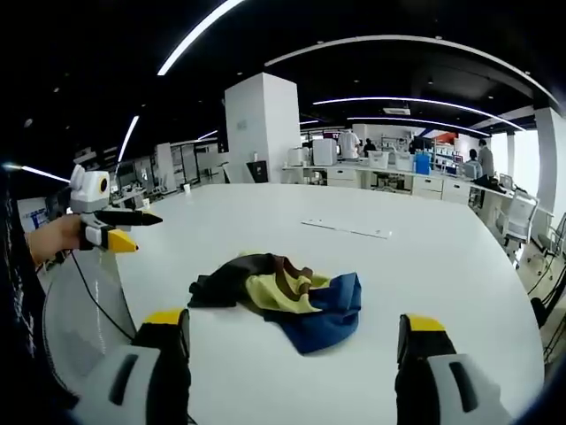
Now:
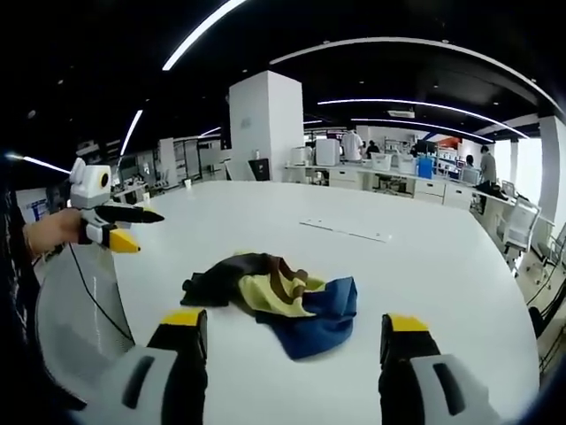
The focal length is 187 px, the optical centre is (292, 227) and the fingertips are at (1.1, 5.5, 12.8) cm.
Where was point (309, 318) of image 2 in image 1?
[316, 313]
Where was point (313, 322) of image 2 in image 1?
[320, 317]
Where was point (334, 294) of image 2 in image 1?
[339, 290]
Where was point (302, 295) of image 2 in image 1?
[308, 292]
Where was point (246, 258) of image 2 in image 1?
[251, 259]
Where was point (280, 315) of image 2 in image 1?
[288, 312]
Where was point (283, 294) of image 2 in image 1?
[289, 292]
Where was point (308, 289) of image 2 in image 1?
[313, 287]
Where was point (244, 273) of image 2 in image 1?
[250, 273]
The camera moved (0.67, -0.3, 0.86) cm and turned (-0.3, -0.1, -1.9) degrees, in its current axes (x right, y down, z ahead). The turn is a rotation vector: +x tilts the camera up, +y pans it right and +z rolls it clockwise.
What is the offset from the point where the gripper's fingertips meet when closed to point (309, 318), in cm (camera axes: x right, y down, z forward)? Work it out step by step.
In image 1: (316, 313)
Lens distortion: small
Without the rotation = (316, 313) rotated by (0.3, 0.1, 1.9) degrees = (313, 313)
Disparity in y = 313 - 318 = -5 px, too small to triangulate
Depth by eye ≈ 22.9 cm
Right of the camera ≈ 2.4 cm
Down from the camera ≈ 12.2 cm
Offset = (right, down, depth) - fingertips = (2.4, 12.2, 22.9) - (1.1, 5.5, 12.8) = (1.3, 6.7, 10.1) cm
Would closing now pinch that exact spot? no
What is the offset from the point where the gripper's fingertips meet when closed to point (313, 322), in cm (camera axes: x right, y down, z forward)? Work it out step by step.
In image 1: (320, 317)
Lens distortion: small
Without the rotation = (320, 317) rotated by (0.3, 0.1, 1.9) degrees = (317, 317)
Disparity in y = 317 - 322 = -5 px, too small to triangulate
Depth by eye ≈ 22.4 cm
Right of the camera ≈ 2.8 cm
Down from the camera ≈ 12.7 cm
Offset = (right, down, depth) - fingertips = (2.8, 12.7, 22.4) - (1.1, 5.5, 12.8) = (1.7, 7.2, 9.6) cm
Would closing now pinch that exact spot? no
